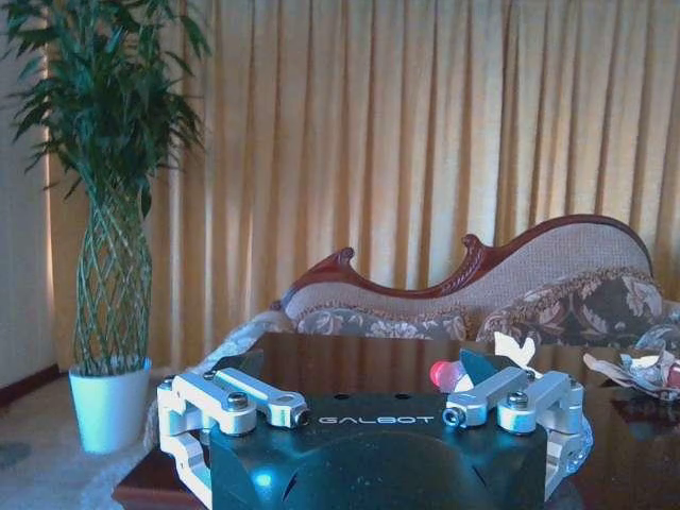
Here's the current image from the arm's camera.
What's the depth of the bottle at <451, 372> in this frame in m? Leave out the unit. 0.48
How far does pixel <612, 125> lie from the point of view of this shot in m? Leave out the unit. 2.35
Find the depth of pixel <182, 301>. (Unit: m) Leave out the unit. 2.49
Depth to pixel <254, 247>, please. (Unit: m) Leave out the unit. 2.49
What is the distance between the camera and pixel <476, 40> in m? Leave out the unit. 2.31
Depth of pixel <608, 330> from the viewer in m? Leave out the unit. 1.57
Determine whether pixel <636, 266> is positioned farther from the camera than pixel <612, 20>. nope
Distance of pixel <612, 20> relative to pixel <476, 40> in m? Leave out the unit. 0.76
